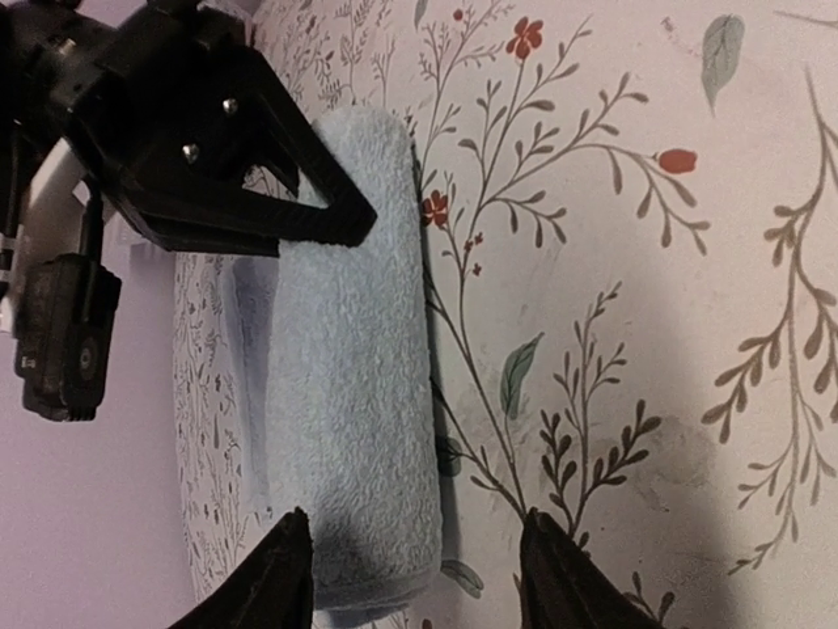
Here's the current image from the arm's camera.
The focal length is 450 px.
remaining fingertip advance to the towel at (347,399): 3.9 cm.
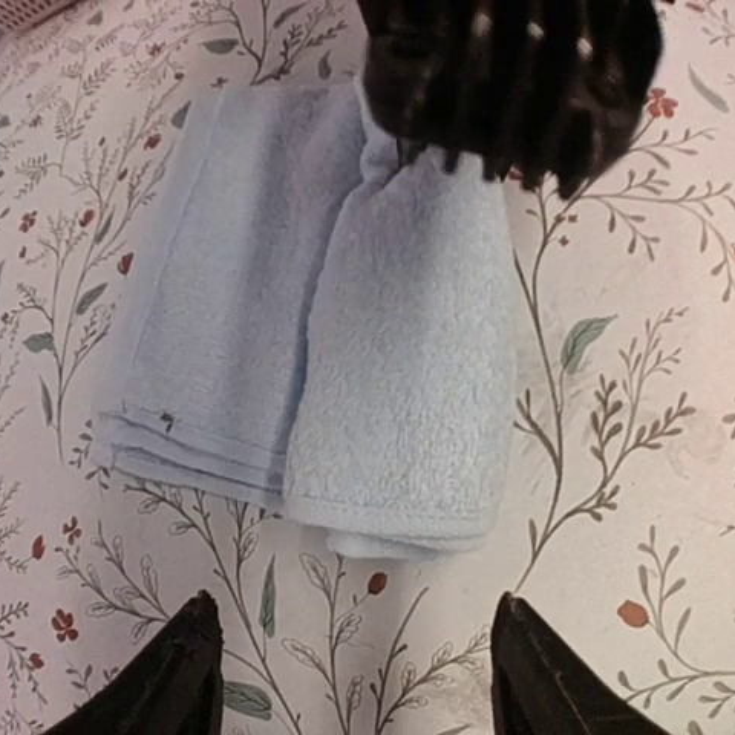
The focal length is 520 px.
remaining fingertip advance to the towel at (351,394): 5.6 cm.
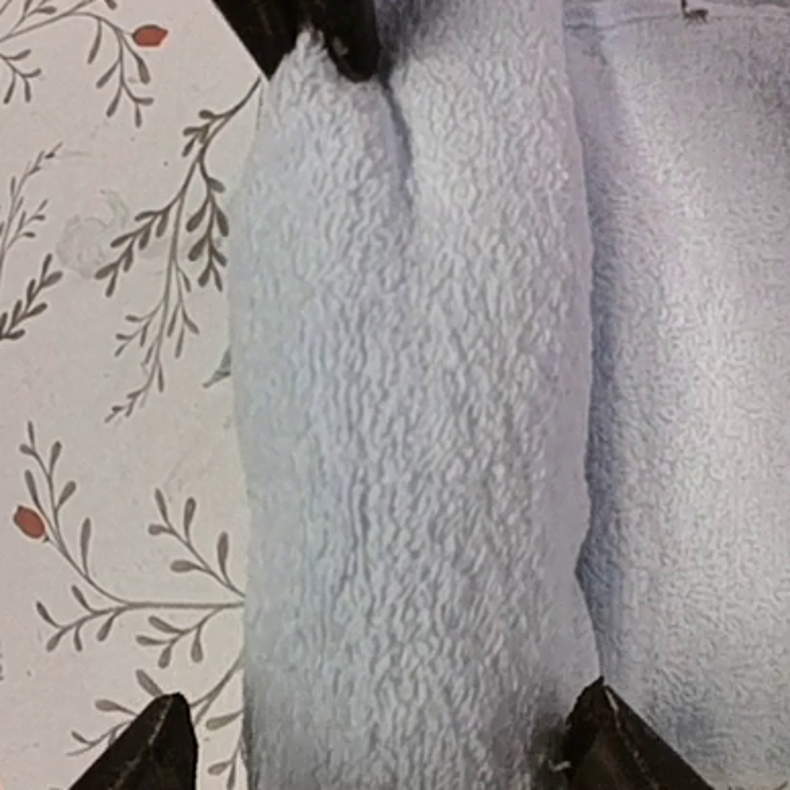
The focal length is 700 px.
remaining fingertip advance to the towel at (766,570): 3.1 cm.
